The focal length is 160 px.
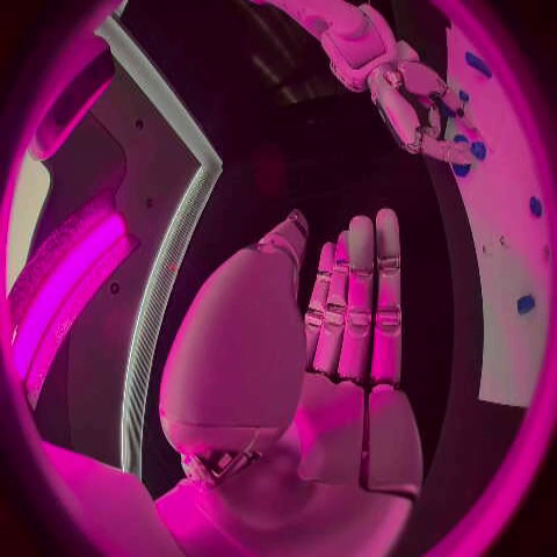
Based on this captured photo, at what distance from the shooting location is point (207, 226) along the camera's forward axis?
51.98 inches

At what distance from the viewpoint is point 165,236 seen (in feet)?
3.99

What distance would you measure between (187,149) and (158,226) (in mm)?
705

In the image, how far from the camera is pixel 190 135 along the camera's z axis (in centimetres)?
120.5

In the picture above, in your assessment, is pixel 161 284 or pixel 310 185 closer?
pixel 310 185

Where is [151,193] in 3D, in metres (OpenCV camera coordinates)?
(-1.133, -0.607, 1.024)

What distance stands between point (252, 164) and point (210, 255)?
777 millimetres

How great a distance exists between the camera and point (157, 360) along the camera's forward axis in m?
1.13

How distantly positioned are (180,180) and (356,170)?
5.003ft

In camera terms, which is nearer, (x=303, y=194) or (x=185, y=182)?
(x=303, y=194)

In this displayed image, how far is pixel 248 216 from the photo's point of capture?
106.5cm

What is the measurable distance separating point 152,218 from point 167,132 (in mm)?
688

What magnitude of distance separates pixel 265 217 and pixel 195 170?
42.06 inches

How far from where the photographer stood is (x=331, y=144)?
0.92 m

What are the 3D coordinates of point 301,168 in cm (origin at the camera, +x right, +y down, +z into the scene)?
(13.9, -60.4, 96.9)

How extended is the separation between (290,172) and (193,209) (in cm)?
103.5

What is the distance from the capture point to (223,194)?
4.505 ft

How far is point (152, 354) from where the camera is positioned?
1.13 metres

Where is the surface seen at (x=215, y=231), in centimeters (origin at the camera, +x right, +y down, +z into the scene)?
(-54.4, -32.1, 122.4)

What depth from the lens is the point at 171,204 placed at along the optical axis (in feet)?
3.98

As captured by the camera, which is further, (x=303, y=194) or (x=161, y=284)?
(x=161, y=284)
